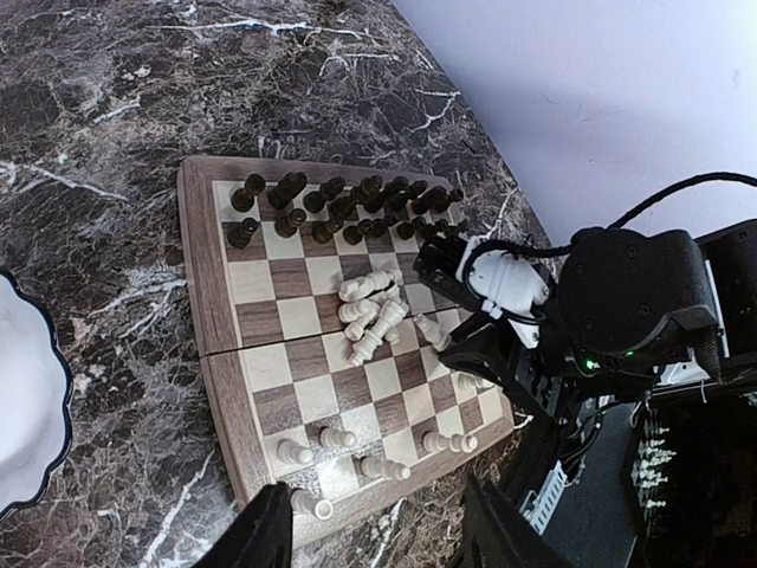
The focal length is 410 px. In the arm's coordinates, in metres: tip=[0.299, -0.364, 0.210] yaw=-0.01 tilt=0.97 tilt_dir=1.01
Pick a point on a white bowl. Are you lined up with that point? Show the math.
White bowl: at (36, 373)
Where the gripper would land if lowered straight down: (198, 453)
Offset right in the picture ≈ -0.112 m
Offset up in the picture ≈ 0.036 m
Picture right, in the arm's axes = (cos(yaw), sin(yaw)) = (cos(-0.01), sin(-0.01)) = (1.000, -0.010)
Picture up, in the arm's axes = (-sin(yaw), cos(yaw)) = (0.010, 1.000)
Move = offset right * picture right + offset up * picture up = -0.112 * (1.000, -0.010) + 0.036 * (0.010, 1.000) = (-0.112, 0.037) m
Target = tip + move = (0.299, -0.364) + (-0.112, 0.037) = (0.187, -0.327) m
Distance to move = sqrt((-0.112)^2 + 0.037^2) = 0.118 m
Lined up (within 0.02 m)? 0.118 >= 0.02, so no
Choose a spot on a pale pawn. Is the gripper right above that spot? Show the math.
Pale pawn: at (335, 438)
Where the gripper would land if lowered straight down: (198, 453)
Offset right in the picture ≈ 0.083 m
Offset up in the picture ≈ 0.014 m
Picture right, in the arm's axes = (cos(yaw), sin(yaw)) = (cos(-0.01), sin(-0.01)) = (1.000, -0.010)
Picture up, in the arm's axes = (-sin(yaw), cos(yaw)) = (0.010, 1.000)
Move = offset right * picture right + offset up * picture up = 0.083 * (1.000, -0.010) + 0.014 * (0.010, 1.000) = (0.083, 0.013) m
Target = tip + move = (0.299, -0.364) + (0.083, 0.013) = (0.382, -0.351) m
Distance to move = sqrt(0.083^2 + 0.013^2) = 0.084 m
Lined up (within 0.02 m)? 0.084 >= 0.02, so no
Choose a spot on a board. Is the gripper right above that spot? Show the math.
Board: at (275, 348)
Where the gripper would land if lowered straight down: (198, 453)
Offset right in the picture ≈ 0.042 m
Offset up in the picture ≈ 0.073 m
Picture right, in the arm's axes = (cos(yaw), sin(yaw)) = (cos(-0.01), sin(-0.01)) = (1.000, -0.010)
Picture up, in the arm's axes = (-sin(yaw), cos(yaw)) = (0.010, 1.000)
Move = offset right * picture right + offset up * picture up = 0.042 * (1.000, -0.010) + 0.073 * (0.010, 1.000) = (0.043, 0.073) m
Target = tip + move = (0.299, -0.364) + (0.043, 0.073) = (0.342, -0.291) m
Distance to move = sqrt(0.043^2 + 0.073^2) = 0.085 m
Lined up (within 0.02 m)? 0.085 >= 0.02, so no
